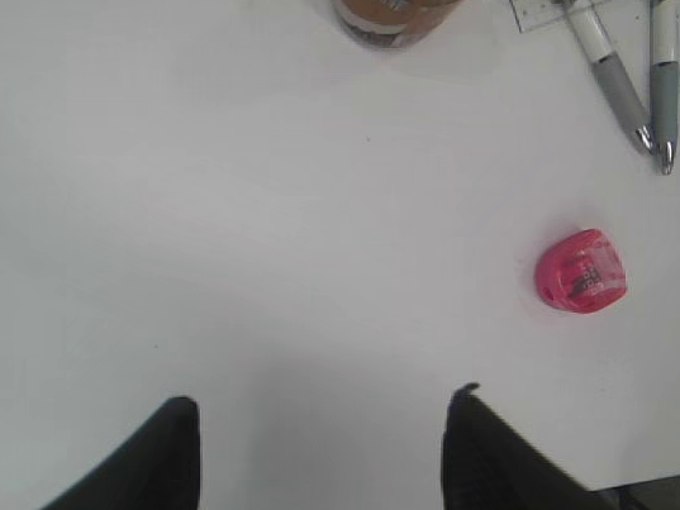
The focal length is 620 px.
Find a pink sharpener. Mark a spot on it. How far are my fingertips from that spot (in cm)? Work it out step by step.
Where the fingertips would meet: pixel (322, 440), depth ≈ 12.0 cm
Pink sharpener: pixel (581, 270), depth ≈ 31.0 cm
Ahead = object depth − fingertip depth = 31.0 − 12.0 = 19.0 cm
Right of the fingertips ≈ 13.2 cm
Down from the fingertips ≈ -3.5 cm
Distance = √(ahead² + right² + down²) = √(19.0² + 13.2² + (-3.5)²) = 23.4 cm
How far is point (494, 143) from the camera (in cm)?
31.6
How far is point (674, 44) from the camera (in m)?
0.320
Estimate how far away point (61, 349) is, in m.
0.289
